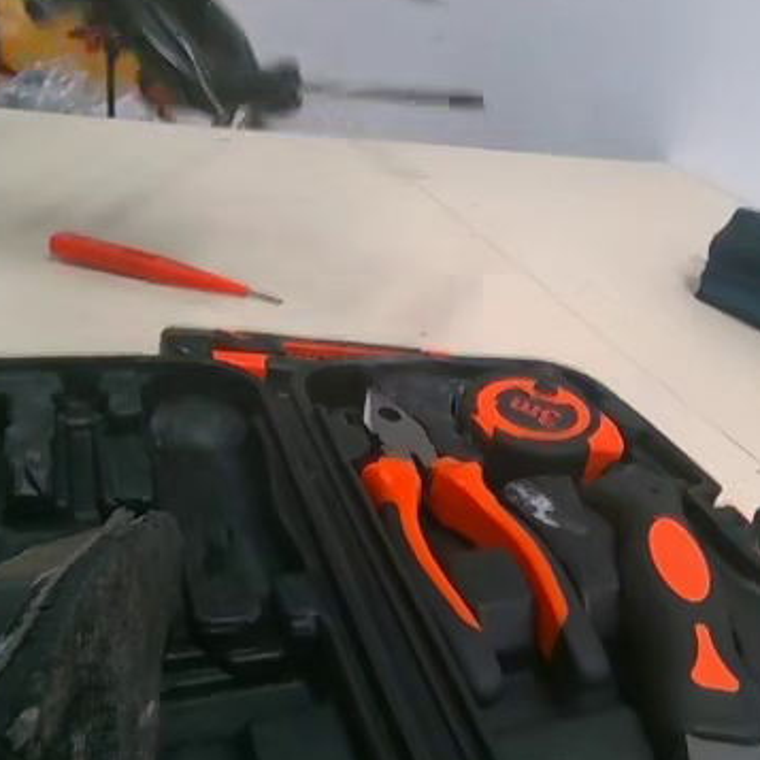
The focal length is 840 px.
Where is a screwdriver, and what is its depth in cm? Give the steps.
Pixel: (71, 248)
Edge pixels: (49, 242), (282, 301)
Apparent span = √((282 − 49)² + (301 − 242)²) = 240 px
Physical span ≈ 12.3 cm
Depth = focal length × physical span ÷ apparent span = 840 × 12.3 ÷ 240 = 43.0 cm
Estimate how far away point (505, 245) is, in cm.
59.1
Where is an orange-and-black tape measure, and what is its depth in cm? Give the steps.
Pixel: (535, 424)
Edge pixels: (465, 419), (619, 433)
Apparent span = √((619 − 465)² + (433 − 419)²) = 155 px
Physical span ≈ 6.1 cm
Depth = focal length × physical span ÷ apparent span = 840 × 6.1 ÷ 155 = 33.1 cm
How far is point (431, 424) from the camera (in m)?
0.321
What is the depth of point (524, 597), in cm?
24.4
